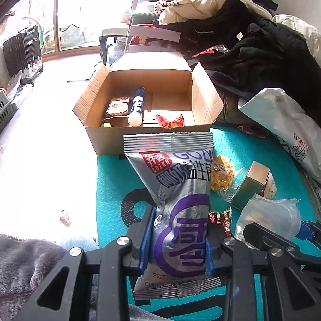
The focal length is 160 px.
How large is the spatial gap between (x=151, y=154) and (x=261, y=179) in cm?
21.7

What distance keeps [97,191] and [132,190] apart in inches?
2.70

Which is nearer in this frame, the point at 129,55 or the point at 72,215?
the point at 129,55

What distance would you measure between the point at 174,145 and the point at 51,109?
4.068ft

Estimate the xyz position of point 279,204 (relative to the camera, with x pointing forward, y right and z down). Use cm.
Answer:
(11.8, 11.4, 4.1)

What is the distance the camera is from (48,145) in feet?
2.576

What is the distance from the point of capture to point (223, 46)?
43.0 cm

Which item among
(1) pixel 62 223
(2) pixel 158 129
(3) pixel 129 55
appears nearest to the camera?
(2) pixel 158 129

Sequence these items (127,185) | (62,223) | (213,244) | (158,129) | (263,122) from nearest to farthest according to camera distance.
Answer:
(213,244), (158,129), (127,185), (263,122), (62,223)

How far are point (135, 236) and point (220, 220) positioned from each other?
0.662 feet

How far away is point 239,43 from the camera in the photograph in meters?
0.344

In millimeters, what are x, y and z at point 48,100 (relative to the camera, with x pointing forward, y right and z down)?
(990, -917, -491)

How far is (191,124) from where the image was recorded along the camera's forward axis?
15.26 inches

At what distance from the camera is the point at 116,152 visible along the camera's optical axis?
1.063ft

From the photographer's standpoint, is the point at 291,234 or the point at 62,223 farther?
the point at 62,223

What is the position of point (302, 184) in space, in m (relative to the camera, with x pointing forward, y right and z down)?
(0.355, 0.451, 0.071)

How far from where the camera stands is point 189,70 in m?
0.400

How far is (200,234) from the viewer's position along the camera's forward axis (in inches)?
3.12

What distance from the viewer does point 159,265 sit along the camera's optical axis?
0.259 ft

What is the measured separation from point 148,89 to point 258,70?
1.070 ft

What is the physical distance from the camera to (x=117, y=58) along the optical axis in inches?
49.50

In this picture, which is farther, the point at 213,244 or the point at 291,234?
the point at 291,234

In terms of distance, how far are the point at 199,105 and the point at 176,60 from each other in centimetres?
24.1
